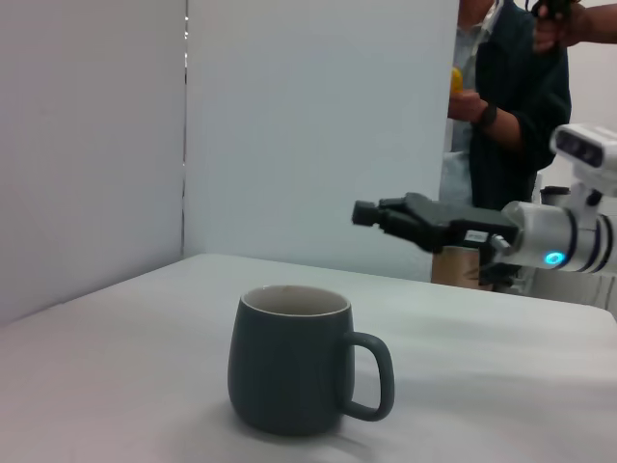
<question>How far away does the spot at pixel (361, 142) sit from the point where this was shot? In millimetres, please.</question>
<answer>Looks like 915 mm.</answer>
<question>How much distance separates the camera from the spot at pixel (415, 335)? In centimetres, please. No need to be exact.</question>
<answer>Somewhere near 63 cm.</answer>
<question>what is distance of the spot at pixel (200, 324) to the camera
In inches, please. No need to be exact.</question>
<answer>Estimated at 25 in.</answer>
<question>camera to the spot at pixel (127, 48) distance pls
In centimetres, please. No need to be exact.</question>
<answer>The spot at pixel (127, 48) sits about 79 cm away.</answer>
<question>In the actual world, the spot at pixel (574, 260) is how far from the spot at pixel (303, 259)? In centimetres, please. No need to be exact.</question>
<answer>Looks like 53 cm.</answer>
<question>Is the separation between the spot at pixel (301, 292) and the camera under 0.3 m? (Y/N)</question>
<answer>N</answer>
